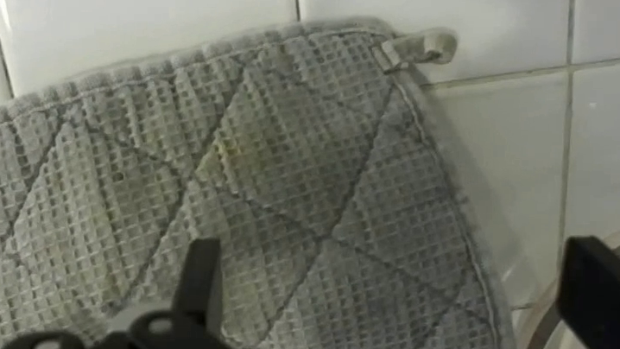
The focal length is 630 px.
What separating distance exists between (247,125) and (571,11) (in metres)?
0.14

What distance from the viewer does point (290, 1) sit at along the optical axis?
0.790 ft

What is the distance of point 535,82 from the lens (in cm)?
26.9

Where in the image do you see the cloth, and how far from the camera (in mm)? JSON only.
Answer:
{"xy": [256, 187], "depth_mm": 205}

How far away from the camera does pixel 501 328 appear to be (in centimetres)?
22.6

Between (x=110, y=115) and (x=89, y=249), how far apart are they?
0.04 metres

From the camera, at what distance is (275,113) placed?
216 mm

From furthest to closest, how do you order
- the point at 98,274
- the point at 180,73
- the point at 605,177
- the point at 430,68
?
the point at 605,177 → the point at 430,68 → the point at 180,73 → the point at 98,274

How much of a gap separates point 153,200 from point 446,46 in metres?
0.13

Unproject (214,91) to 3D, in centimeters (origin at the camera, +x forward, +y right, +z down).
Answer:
(21.5, -3.3, -2.8)

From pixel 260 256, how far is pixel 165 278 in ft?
0.10

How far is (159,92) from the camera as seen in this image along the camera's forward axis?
0.692ft

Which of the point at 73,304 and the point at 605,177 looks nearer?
the point at 73,304

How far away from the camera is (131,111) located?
207 millimetres

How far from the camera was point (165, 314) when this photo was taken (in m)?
0.12

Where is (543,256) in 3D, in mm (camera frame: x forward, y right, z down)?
(296, 106, 38)

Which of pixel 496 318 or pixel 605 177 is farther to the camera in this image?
pixel 605 177

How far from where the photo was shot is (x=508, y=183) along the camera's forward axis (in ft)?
0.92
